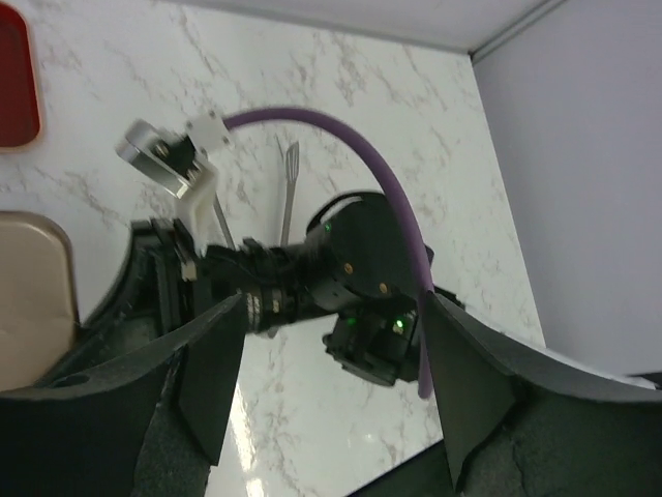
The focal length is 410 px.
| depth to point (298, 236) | 57.9cm |
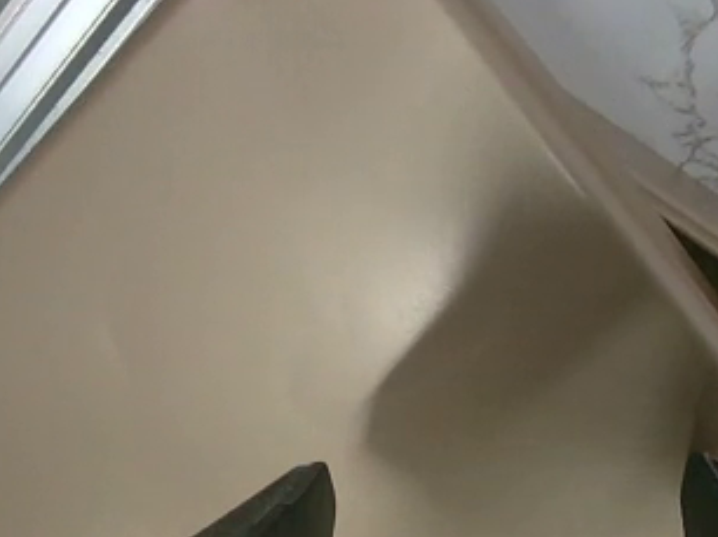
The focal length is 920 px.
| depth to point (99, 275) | 16.7cm |
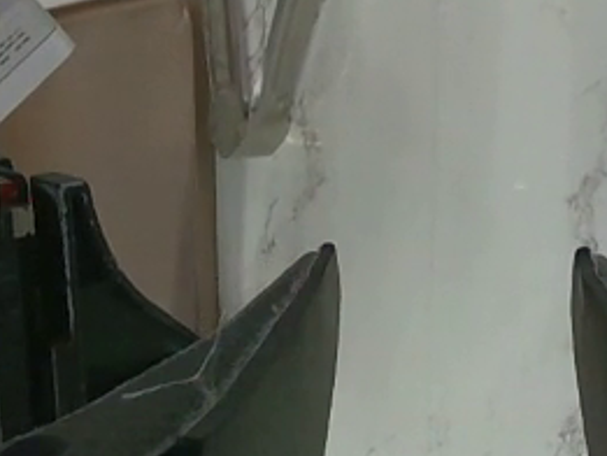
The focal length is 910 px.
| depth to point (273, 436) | 10.4cm |
